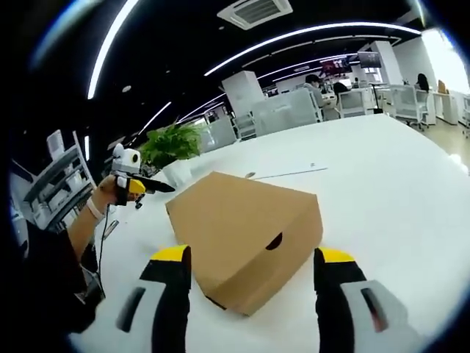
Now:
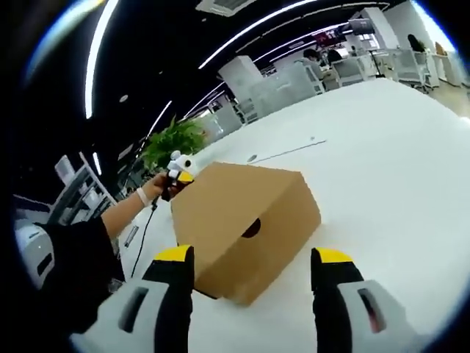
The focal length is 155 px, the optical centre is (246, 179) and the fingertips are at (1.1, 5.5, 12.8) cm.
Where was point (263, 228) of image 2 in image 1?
[282, 242]
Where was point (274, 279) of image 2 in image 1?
[277, 291]
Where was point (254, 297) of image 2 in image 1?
[257, 308]
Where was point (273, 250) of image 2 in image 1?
[285, 263]
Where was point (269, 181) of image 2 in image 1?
[285, 199]
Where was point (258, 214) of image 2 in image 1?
[280, 229]
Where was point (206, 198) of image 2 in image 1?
[213, 208]
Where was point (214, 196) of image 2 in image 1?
[224, 207]
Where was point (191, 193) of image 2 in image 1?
[192, 199]
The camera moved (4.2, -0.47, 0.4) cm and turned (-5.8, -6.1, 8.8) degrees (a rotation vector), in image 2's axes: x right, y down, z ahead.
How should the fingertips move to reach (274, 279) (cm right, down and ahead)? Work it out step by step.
In image 1: (277, 291)
Lens distortion: too large to triangulate
Estimated depth ≈ 16.0 cm
Right of the camera ≈ 3.4 cm
Down from the camera ≈ 12.3 cm
Offset = (right, down, depth) - fingertips = (3.4, 12.3, 16.0) - (1.1, 5.5, 12.8) = (2.3, 6.8, 3.2) cm
Would the fingertips close on that exact spot? no
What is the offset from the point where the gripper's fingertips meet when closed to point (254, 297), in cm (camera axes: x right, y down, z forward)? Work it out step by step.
In image 1: (257, 308)
Lens distortion: too large to triangulate
Estimated depth ≈ 14.8 cm
Right of the camera ≈ 1.0 cm
Down from the camera ≈ 14.3 cm
Offset = (right, down, depth) - fingertips = (1.0, 14.3, 14.8) - (1.1, 5.5, 12.8) = (-0.1, 8.8, 2.0) cm
Would the fingertips close on that exact spot? no
